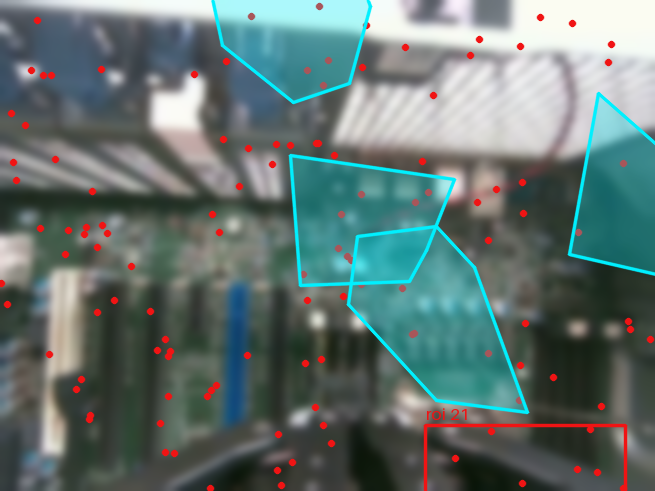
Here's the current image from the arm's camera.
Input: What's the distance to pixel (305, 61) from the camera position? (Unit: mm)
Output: 102 mm
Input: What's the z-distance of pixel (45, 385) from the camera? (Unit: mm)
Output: 199 mm
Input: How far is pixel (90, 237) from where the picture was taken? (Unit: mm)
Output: 195 mm
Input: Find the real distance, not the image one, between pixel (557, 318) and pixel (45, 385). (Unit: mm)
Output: 271 mm
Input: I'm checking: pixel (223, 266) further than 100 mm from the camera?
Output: Yep
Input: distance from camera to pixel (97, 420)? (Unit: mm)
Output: 195 mm
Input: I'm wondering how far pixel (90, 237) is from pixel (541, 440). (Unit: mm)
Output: 260 mm
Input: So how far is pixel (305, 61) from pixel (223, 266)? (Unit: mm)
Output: 127 mm
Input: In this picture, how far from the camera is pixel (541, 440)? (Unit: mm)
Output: 220 mm
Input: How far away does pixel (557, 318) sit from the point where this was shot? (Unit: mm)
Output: 223 mm
